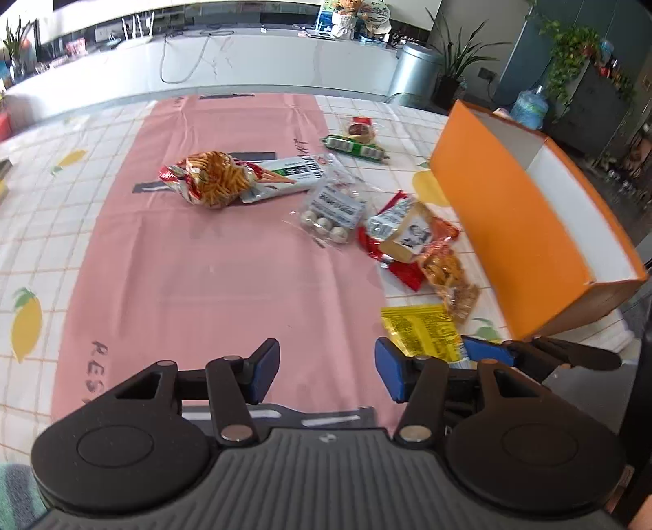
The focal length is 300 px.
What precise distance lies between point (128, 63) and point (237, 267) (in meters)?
1.655

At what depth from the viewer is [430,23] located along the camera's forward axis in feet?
4.529

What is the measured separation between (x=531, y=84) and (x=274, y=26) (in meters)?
2.097

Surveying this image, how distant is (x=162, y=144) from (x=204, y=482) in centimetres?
42.1

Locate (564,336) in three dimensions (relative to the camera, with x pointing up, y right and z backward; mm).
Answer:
(-78, 292, -281)

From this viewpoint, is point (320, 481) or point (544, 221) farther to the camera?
point (544, 221)

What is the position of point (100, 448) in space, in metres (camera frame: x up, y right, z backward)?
(-0.039, -0.050, -0.044)

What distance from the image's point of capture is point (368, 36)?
1386mm

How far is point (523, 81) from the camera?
174.8 cm

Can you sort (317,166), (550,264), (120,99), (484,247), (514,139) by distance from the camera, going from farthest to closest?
(120,99), (514,139), (317,166), (484,247), (550,264)

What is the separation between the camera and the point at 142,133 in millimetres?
357

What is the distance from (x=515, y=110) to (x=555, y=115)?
444 mm

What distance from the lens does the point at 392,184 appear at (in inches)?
14.60

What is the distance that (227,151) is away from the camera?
355mm

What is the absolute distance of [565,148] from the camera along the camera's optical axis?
6.923ft

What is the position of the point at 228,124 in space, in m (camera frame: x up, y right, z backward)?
(0.217, -0.144, -0.393)

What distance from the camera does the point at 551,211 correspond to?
214 mm

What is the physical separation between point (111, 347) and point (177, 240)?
11.8cm

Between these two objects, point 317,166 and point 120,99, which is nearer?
point 317,166

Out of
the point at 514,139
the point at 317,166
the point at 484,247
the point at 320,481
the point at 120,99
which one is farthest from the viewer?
the point at 120,99

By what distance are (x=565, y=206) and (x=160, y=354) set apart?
22.09 inches

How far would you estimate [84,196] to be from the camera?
0.893 ft
